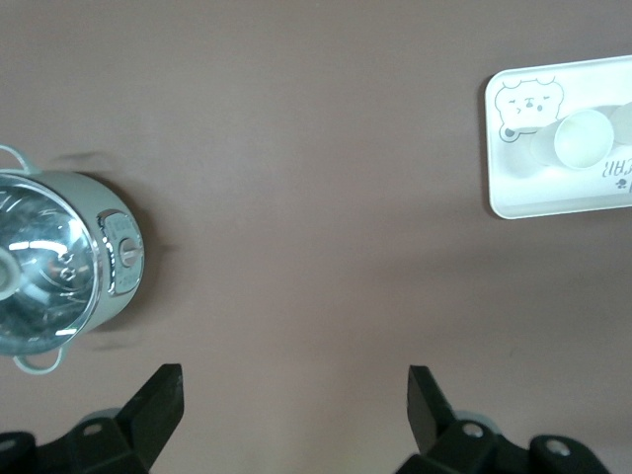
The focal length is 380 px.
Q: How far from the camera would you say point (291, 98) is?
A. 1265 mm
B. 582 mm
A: B
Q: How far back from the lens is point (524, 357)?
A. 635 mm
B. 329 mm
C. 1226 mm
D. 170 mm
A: A
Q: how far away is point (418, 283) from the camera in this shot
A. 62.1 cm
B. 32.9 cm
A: A
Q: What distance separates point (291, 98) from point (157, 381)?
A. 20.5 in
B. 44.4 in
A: A
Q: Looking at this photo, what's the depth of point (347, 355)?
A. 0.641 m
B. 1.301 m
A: A
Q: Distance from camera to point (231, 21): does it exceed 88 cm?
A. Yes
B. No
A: B
